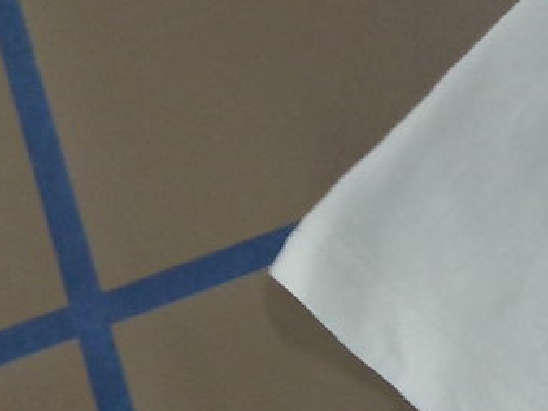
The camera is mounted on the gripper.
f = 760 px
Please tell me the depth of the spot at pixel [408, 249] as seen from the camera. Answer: around 22.1 centimeters
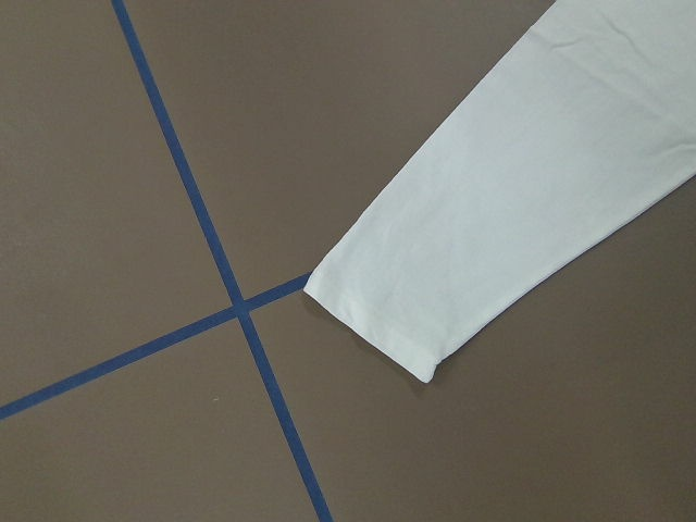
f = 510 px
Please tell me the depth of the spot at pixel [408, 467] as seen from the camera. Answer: around 39.9 centimeters
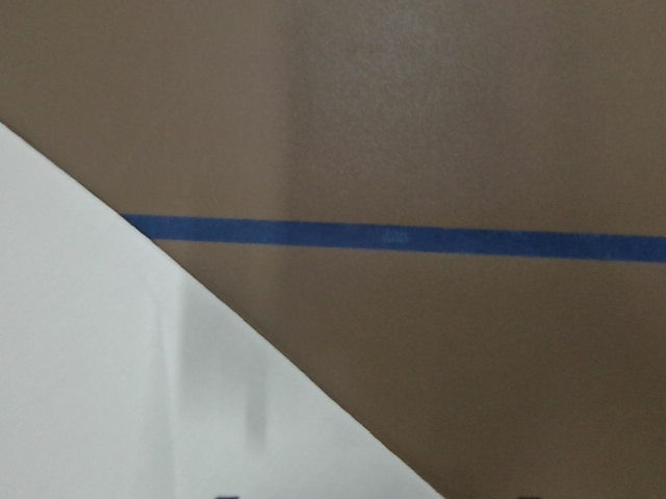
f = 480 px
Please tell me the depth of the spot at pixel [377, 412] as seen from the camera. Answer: around 18.4 centimeters
